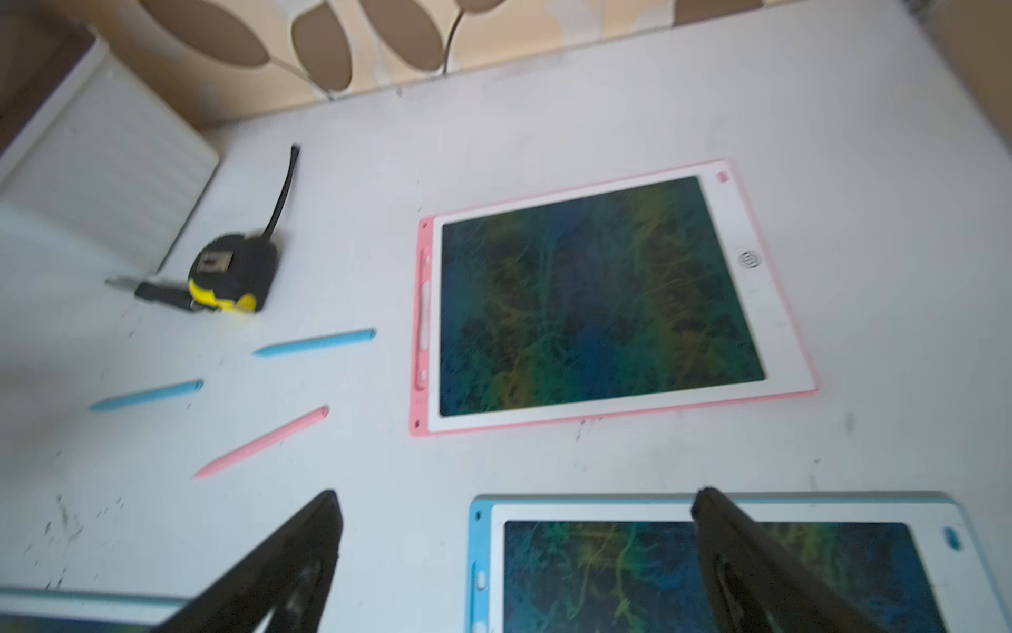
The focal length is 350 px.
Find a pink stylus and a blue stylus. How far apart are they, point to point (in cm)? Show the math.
Pink stylus: at (314, 416), depth ≈ 29.1 cm
Blue stylus: at (353, 337), depth ≈ 31.2 cm
Difference in the image plane ≈ 6.4 cm
Depth difference = 31.2 − 29.1 = 2.1 cm
Distance = √(difference in the image plane² + depth difference²) = √(6.4² + 2.1²) = 6.7 cm
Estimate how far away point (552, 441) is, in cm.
25.3
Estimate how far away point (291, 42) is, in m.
0.413
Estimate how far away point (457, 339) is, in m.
0.292
